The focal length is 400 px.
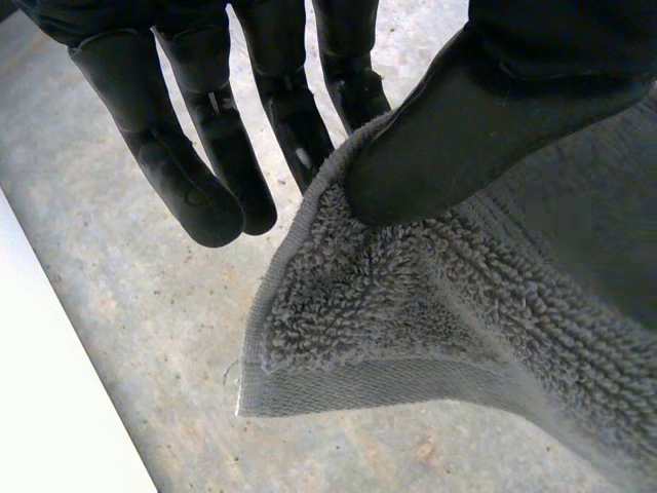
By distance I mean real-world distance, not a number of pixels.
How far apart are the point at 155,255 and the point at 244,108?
308 mm

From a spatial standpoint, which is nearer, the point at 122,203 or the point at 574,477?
the point at 574,477

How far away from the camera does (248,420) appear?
1.825 ft

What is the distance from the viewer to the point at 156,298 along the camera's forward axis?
0.641 metres

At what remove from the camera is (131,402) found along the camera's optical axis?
594 millimetres

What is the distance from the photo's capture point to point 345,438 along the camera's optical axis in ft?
1.723

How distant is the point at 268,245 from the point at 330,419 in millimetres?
271

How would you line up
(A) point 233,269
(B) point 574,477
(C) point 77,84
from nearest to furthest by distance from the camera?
(B) point 574,477
(A) point 233,269
(C) point 77,84

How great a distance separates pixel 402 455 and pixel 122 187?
2.096ft

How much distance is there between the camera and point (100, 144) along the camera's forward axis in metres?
0.772

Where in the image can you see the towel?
[430, 328]

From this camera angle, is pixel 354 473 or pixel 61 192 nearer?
pixel 354 473

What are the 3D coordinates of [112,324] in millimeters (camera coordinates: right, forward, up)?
(-348, 642, -119)

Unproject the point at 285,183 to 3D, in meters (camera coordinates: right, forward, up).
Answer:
(-0.073, 0.677, 0.112)

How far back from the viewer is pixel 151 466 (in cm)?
55.9

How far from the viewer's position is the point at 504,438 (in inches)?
19.32

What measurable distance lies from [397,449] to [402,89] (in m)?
0.572

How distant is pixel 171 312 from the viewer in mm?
629
